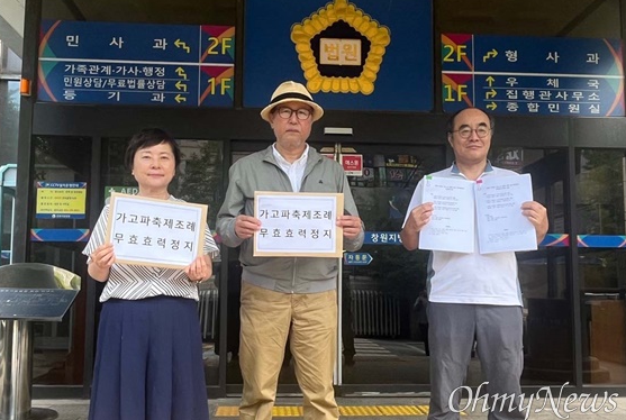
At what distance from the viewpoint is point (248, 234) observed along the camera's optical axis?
2833 millimetres

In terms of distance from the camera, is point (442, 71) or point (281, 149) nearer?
point (281, 149)

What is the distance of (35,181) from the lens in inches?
197

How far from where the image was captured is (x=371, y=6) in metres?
5.39

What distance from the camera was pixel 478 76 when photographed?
5389 mm

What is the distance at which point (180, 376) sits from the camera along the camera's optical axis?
2.61m

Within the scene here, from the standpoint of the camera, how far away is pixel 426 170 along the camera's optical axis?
5.36 m

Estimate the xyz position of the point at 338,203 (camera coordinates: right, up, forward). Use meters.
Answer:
(0.13, 0.03, 2.91)

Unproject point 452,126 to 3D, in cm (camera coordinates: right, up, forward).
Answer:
(75, 45, 325)

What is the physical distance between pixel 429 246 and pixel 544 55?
3.27 meters

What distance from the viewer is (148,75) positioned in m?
5.15

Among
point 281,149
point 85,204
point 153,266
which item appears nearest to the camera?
point 153,266

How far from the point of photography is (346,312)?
519 centimetres

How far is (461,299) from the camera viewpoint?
3057mm

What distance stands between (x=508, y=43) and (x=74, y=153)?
3953mm

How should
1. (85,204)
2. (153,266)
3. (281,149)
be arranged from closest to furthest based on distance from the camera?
(153,266) < (281,149) < (85,204)

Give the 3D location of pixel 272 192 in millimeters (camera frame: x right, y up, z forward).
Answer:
(-195, 84, 2872)

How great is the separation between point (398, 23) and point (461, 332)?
328 centimetres

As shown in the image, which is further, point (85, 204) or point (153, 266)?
point (85, 204)

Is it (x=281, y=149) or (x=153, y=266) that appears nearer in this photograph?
(x=153, y=266)

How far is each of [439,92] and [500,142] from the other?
27.4 inches

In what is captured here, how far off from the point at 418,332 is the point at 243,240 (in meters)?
2.73

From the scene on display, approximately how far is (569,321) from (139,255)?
13.5 ft
